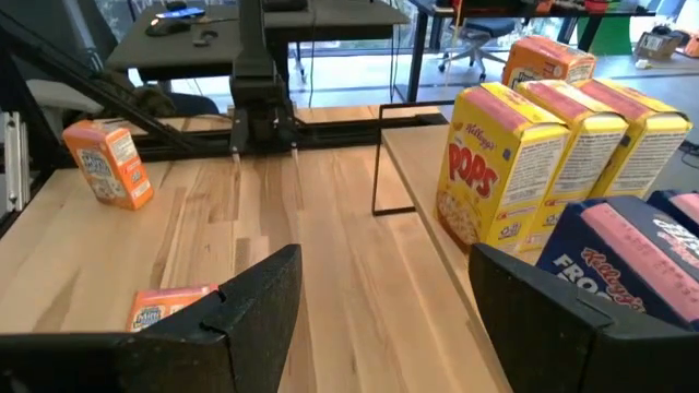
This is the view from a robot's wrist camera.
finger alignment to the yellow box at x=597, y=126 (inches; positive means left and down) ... -6, -1
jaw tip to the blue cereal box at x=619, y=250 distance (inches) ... 4
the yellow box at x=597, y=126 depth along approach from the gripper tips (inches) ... 5
